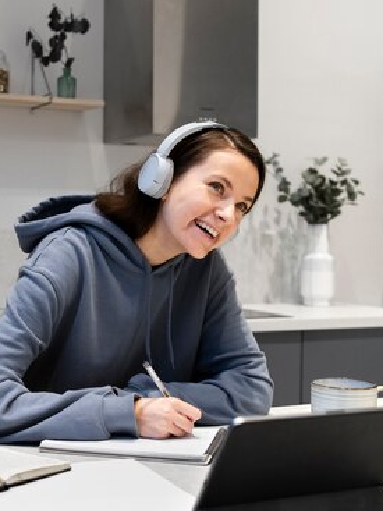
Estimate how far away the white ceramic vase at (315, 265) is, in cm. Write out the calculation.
Edges: (317, 224), (316, 306)
True size ≈ 32.6 cm
Size in the image = √((317 − 316)² + (306 − 224)²) = 82 px
Focal length ≈ 930 px
Depth = focal length × true size ÷ size in the image = 930 × 32.6 ÷ 82 = 369.7 cm
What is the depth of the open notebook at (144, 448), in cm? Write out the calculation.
Edges: (38, 446), (220, 445)
True size ≈ 26.7 cm
Size in the image = √((220 − 38)² + (446 − 445)²) = 182 px
Depth = focal length × true size ÷ size in the image = 930 × 26.7 ÷ 182 = 136.4 cm
